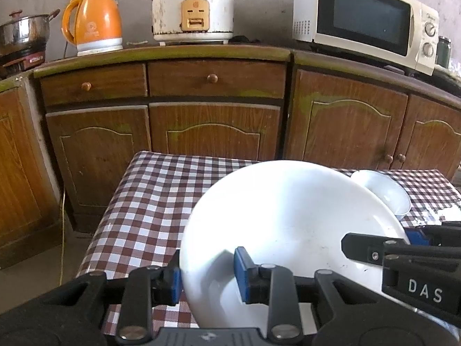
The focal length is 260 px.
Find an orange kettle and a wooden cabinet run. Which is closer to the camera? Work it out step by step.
Orange kettle: at (92, 27), depth ~ 62.4 cm
Wooden cabinet run: at (215, 123), depth ~ 69.2 cm
Depths: 62.4 < 69.2
Answer: orange kettle
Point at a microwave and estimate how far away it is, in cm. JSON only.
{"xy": [365, 20], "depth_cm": 51.8}
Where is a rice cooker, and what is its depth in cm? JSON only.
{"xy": [193, 8], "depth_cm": 58.7}
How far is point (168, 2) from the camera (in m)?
0.590
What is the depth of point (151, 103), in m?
0.668
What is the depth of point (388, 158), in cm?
67.2
